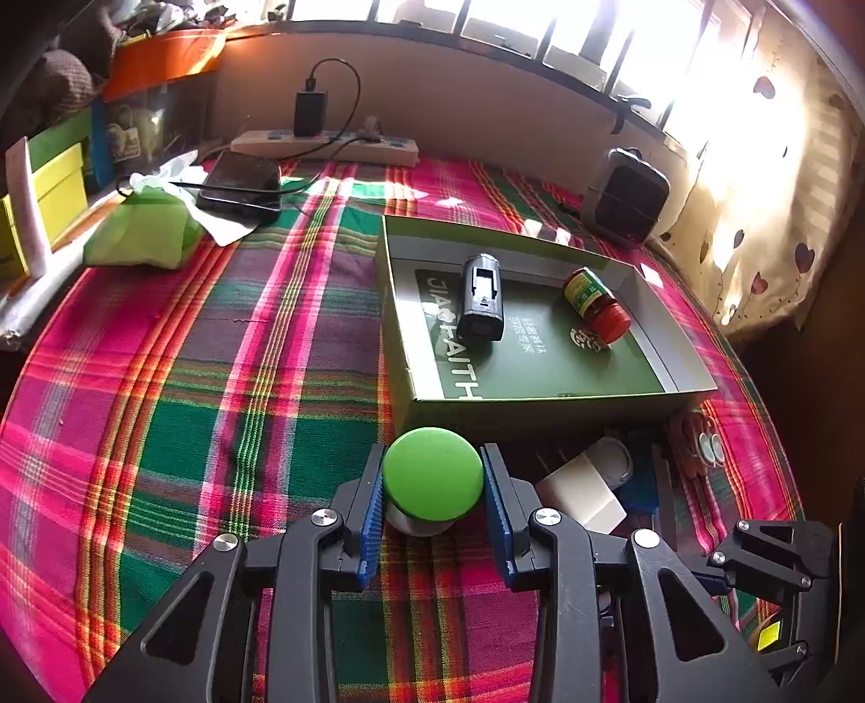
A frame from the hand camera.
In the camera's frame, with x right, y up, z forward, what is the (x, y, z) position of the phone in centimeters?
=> [-16.9, 16.3, 22.9]
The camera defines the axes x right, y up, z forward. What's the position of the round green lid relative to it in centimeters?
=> [0.1, -3.4, 10.2]
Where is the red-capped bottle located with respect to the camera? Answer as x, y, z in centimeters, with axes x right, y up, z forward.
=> [11.9, 4.2, 21.9]
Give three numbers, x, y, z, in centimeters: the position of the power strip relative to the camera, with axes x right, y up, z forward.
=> [-13.4, 27.8, 33.8]
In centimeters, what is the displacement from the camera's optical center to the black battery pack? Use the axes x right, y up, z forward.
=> [2.9, 4.0, 19.1]
